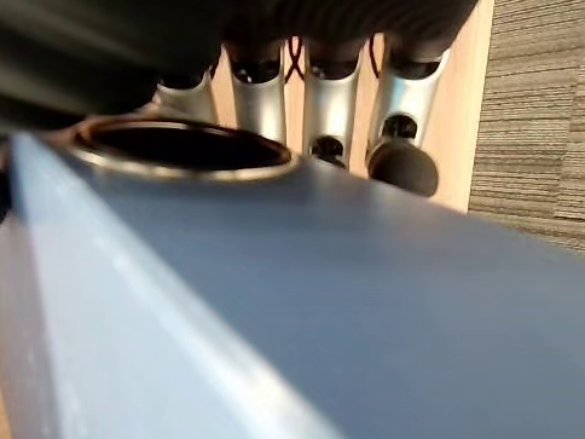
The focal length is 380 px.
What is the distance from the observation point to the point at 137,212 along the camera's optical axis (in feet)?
0.21

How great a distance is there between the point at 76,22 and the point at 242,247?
76mm

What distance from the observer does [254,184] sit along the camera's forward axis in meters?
0.08

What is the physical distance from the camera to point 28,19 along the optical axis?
0.09 metres

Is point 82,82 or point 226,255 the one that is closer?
point 226,255

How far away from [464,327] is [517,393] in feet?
0.10

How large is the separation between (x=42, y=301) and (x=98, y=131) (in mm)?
43

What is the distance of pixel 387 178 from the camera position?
140 millimetres

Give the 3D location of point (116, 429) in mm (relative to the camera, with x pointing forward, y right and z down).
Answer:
(60, -30, 36)

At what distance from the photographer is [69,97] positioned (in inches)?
4.19

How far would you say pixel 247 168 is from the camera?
93mm

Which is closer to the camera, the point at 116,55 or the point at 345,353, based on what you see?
the point at 345,353

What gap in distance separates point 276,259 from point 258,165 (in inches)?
1.27

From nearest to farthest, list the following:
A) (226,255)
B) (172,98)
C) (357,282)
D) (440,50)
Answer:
(226,255) < (357,282) < (172,98) < (440,50)

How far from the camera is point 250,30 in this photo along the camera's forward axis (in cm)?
9.8

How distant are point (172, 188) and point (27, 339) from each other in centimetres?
7.3

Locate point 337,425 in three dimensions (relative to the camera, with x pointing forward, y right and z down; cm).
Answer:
(4.7, 0.6, 2.6)

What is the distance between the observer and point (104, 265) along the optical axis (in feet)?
0.19

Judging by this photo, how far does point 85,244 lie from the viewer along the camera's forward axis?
6.3cm

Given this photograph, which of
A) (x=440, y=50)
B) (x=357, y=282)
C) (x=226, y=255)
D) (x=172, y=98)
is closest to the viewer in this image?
(x=226, y=255)

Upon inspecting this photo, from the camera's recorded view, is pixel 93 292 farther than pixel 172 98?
No

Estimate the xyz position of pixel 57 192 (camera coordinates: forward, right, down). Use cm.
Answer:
(7.0, -4.5, -0.5)

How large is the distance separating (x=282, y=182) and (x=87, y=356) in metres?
0.05
